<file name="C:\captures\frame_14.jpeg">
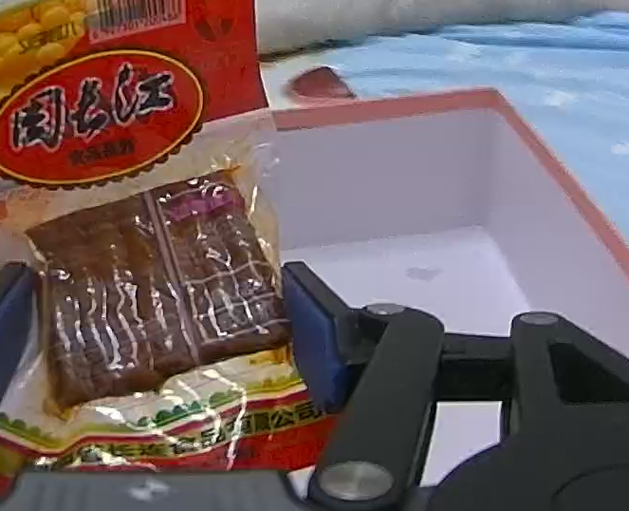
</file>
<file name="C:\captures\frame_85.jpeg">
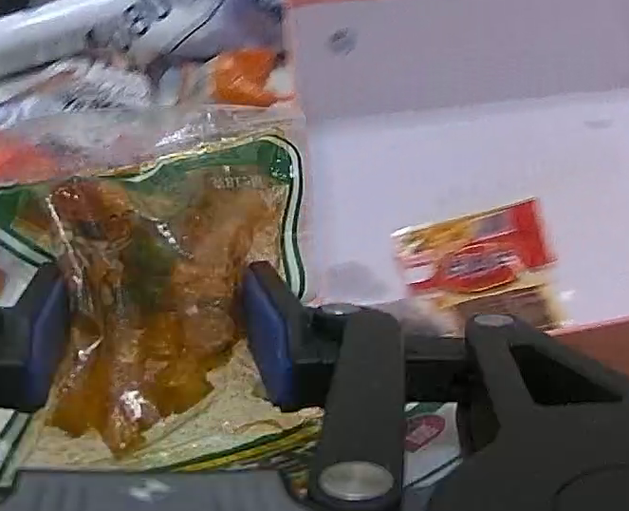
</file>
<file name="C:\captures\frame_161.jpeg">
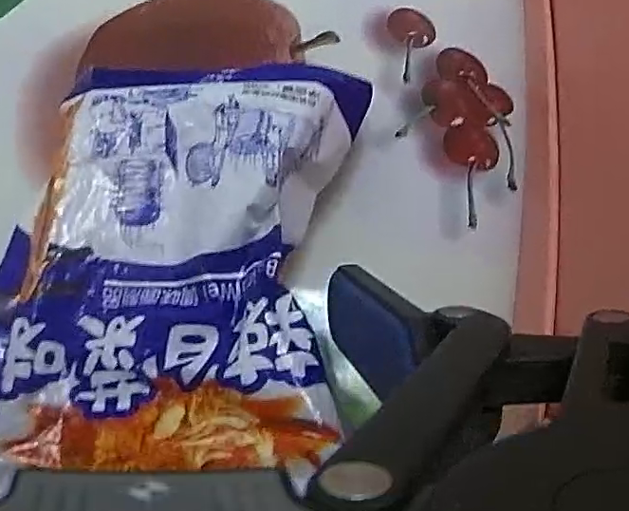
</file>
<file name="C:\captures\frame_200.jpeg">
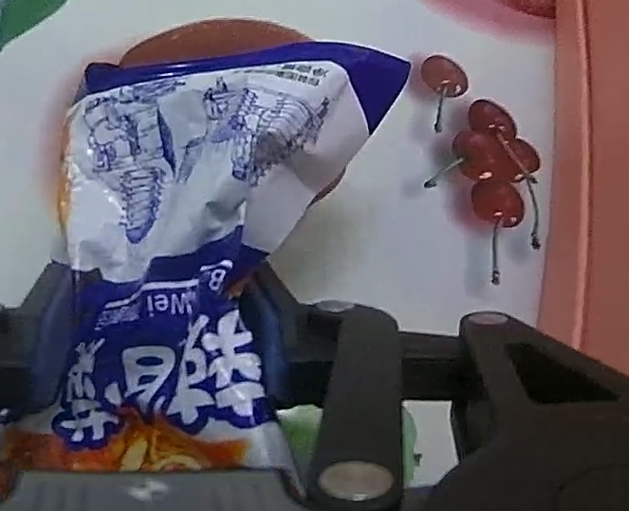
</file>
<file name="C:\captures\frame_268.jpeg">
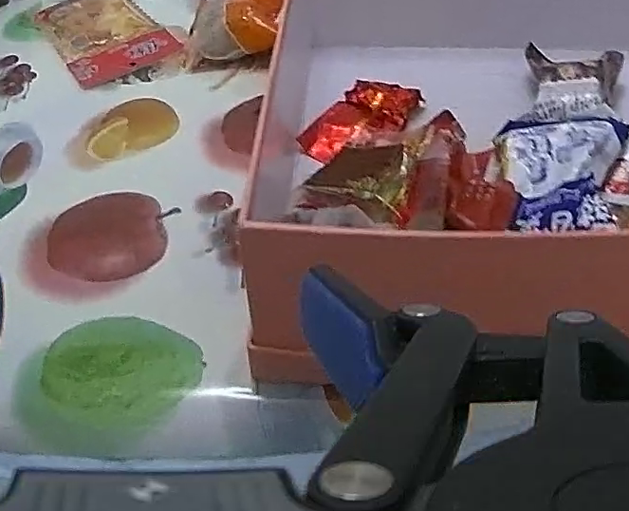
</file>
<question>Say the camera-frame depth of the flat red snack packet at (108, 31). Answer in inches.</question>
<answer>The flat red snack packet at (108, 31) sits about 24.8 inches away.</answer>
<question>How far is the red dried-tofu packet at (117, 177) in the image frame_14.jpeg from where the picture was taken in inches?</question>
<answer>It's roughly 5.8 inches from the lens.</answer>
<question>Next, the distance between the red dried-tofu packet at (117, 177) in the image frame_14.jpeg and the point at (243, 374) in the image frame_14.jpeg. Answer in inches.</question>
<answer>I get 2.0 inches.</answer>
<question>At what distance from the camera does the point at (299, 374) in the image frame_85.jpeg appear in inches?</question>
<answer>3.9 inches from the camera.</answer>
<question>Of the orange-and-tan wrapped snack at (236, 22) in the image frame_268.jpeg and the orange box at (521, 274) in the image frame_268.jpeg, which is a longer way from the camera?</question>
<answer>It's the orange-and-tan wrapped snack.</answer>
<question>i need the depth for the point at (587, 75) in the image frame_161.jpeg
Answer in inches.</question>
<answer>Depth: 6.7 inches.</answer>
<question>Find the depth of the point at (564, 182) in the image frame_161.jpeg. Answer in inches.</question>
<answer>Maybe 7.0 inches.</answer>
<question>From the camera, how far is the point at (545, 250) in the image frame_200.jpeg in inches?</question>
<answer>The depth is 8.7 inches.</answer>
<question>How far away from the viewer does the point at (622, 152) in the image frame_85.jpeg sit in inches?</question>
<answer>Looks like 19.7 inches.</answer>
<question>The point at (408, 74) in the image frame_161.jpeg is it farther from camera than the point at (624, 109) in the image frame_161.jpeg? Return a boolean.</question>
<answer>True</answer>
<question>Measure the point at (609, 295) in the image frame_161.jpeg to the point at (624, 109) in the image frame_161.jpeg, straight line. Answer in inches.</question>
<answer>Approximately 1.5 inches.</answer>
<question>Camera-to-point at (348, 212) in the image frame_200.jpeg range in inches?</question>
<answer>Roughly 8.7 inches from the viewpoint.</answer>
